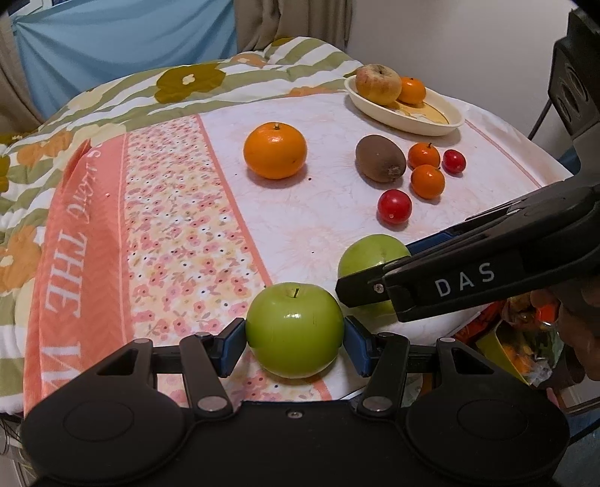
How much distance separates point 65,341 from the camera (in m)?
0.119

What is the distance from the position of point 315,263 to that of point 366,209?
0.079m

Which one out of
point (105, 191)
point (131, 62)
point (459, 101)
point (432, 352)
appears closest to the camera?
point (432, 352)

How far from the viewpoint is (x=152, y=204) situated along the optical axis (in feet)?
0.802

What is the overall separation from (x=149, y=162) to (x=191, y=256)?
6.46 inches

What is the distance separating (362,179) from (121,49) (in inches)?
58.71

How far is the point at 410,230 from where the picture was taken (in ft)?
0.779

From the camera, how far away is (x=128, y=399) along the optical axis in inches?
2.17

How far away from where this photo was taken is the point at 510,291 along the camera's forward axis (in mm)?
63

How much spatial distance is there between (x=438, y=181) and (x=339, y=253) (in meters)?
0.133

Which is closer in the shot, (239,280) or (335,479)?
(335,479)

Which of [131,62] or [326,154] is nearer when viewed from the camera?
[326,154]

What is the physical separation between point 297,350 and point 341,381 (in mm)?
54

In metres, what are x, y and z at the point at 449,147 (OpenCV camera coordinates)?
(0.225, -0.163, 0.337)

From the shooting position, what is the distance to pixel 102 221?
0.729 ft

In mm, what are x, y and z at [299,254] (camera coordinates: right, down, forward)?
(4, -4, 218)

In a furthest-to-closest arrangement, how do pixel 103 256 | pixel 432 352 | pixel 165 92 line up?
pixel 165 92, pixel 103 256, pixel 432 352

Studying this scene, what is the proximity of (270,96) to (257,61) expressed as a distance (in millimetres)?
423

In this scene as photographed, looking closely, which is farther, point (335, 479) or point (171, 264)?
point (171, 264)

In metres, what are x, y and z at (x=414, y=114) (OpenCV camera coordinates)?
(0.193, -0.234, 0.378)

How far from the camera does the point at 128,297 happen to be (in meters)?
0.185

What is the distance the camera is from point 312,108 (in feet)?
1.211

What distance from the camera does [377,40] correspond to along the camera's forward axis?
106.4cm
